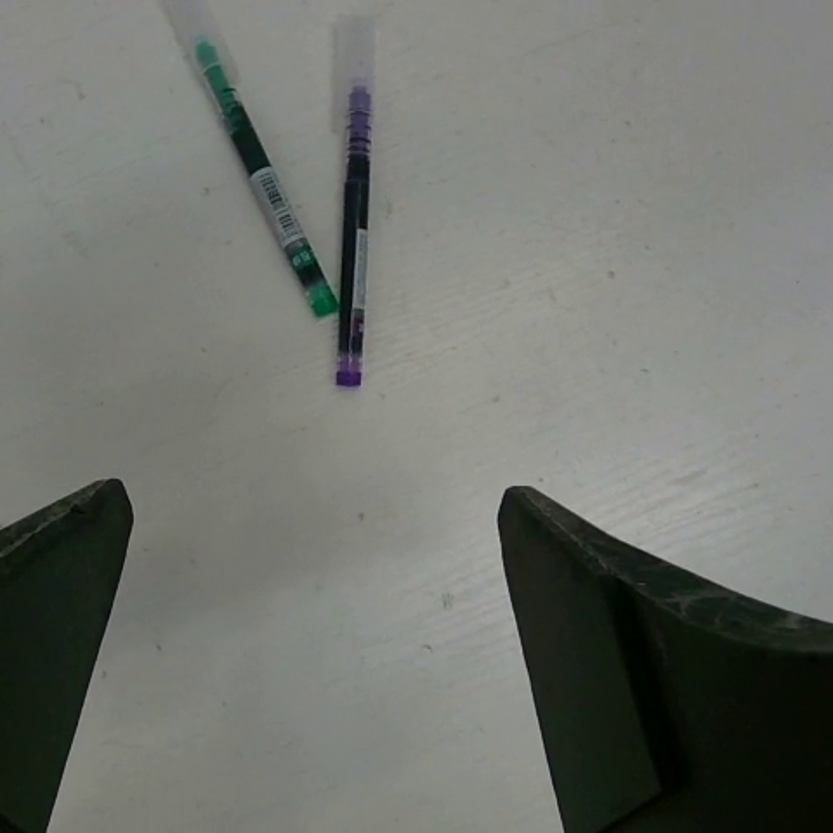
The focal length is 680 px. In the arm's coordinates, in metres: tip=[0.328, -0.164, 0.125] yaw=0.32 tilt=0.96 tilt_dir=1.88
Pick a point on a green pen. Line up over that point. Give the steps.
Green pen: at (257, 174)
Spot straight below the gripper: (321, 488)
Error right in the image ≈ -0.025 m
Error up in the image ≈ 0.117 m
Image right, in the arm's axes = (cos(yaw), sin(yaw)) = (cos(0.32), sin(0.32)) = (0.949, 0.315)
Image up, in the arm's axes = (-sin(yaw), cos(yaw)) = (-0.315, 0.949)
Move = error right * image right + error up * image up = -0.025 * (0.949, 0.315) + 0.117 * (-0.315, 0.949) = (-0.061, 0.103) m
Target = tip + move = (0.328, -0.164) + (-0.061, 0.103) = (0.267, -0.061) m
Distance to move = sqrt((-0.061)^2 + 0.103^2) = 0.120 m
Lined up already (within 0.02 m)? 0.120 >= 0.02, so no
